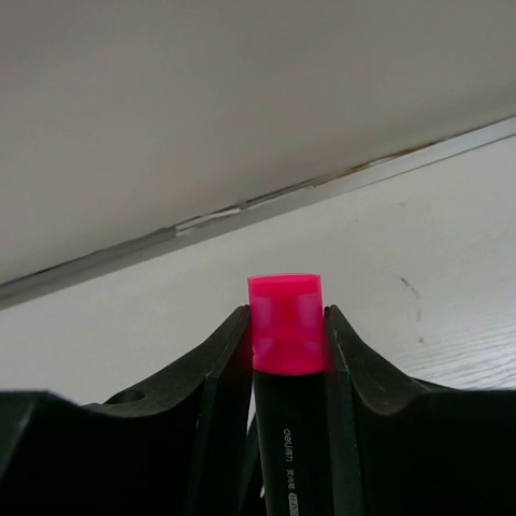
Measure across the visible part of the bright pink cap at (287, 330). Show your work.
Real size: about 3.2 cm
Endpoints: (284, 274), (290, 374)
Size in pixels = sqrt((290 - 284)^2 + (374 - 274)^2) = 100 px
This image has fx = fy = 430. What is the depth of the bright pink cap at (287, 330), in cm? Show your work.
Depth = focal length * real size / size in pixels = 430 * 3.2 / 100 = 13.8 cm
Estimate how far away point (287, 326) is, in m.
0.134
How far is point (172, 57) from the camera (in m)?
0.341
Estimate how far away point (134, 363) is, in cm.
41.7
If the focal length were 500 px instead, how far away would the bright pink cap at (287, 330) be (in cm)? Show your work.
Depth = focal length * real size / size in pixels = 500 * 3.2 / 100 = 16.0 cm
